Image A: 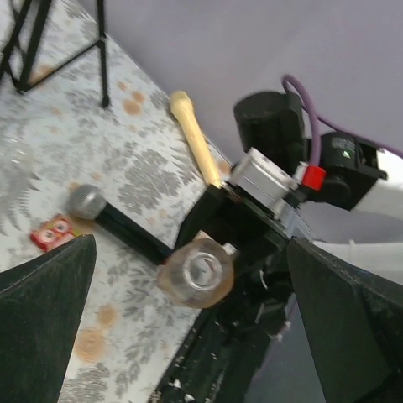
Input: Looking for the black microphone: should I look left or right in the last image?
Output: left
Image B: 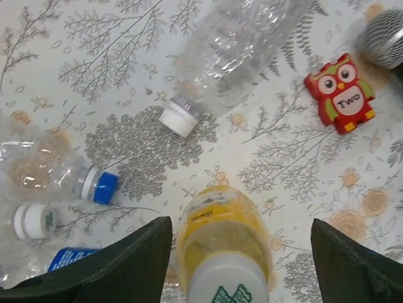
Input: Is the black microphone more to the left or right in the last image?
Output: right
